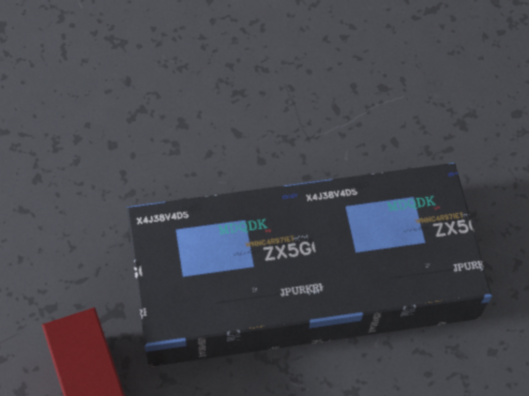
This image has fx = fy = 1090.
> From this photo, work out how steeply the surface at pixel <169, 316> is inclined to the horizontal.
0°
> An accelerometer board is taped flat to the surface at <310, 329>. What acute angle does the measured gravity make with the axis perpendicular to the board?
90°
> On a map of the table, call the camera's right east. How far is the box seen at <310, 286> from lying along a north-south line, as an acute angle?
77°
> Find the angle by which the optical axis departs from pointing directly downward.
28°
